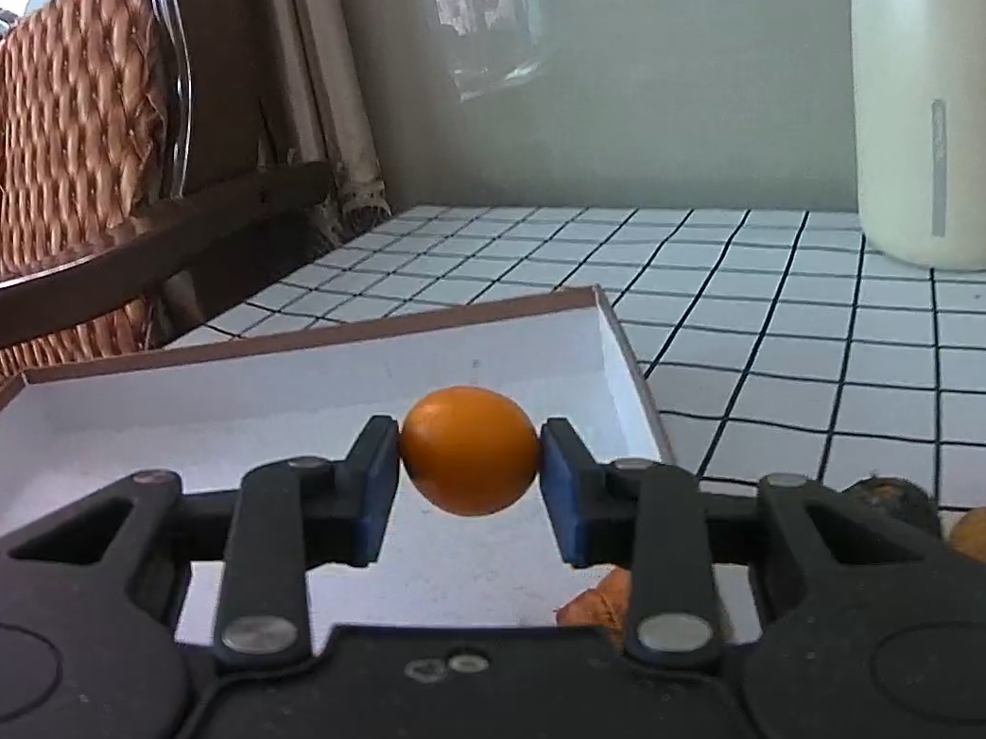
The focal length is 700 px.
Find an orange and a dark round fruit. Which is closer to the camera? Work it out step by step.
Orange: pixel (468, 445), depth ≈ 12.3 cm
Dark round fruit: pixel (914, 501), depth ≈ 17.8 cm
Depths: 12.3 < 17.8
Closer to the camera: orange
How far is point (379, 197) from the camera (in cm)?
74.5
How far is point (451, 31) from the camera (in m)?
0.650
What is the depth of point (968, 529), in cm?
16.0
